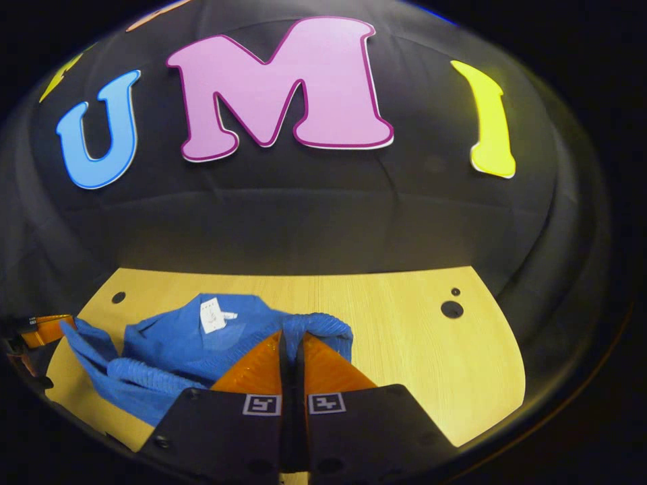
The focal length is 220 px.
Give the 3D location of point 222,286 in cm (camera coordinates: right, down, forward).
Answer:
(-24.2, 12.2, 47.0)

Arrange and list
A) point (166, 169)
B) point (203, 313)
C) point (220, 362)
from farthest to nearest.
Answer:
point (203, 313), point (166, 169), point (220, 362)

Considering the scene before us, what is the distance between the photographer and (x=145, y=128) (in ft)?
0.790

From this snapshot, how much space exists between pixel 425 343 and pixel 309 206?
370mm

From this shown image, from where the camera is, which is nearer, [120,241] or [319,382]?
[319,382]

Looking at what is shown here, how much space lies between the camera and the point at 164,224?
38.9 cm

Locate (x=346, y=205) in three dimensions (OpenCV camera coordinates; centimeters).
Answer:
(4.4, -7.7, 39.2)

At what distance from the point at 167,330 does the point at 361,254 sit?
0.466 m

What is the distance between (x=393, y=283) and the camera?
1.601ft

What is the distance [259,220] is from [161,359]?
375 mm

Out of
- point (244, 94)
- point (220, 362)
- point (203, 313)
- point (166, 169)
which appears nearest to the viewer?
point (244, 94)

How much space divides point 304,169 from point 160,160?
0.281 m

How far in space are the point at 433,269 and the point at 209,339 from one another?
0.563m

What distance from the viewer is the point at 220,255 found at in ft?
1.513

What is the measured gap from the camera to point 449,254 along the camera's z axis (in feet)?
1.602

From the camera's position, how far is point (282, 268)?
49.5cm

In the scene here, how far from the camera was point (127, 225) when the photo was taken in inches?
14.70

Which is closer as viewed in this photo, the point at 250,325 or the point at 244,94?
the point at 244,94

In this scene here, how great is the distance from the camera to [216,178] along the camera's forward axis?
33.6 cm

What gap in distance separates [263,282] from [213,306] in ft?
0.447

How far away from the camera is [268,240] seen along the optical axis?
438mm

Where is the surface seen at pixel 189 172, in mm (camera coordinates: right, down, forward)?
(-241, -153, 321)

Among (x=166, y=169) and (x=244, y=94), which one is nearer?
(x=244, y=94)
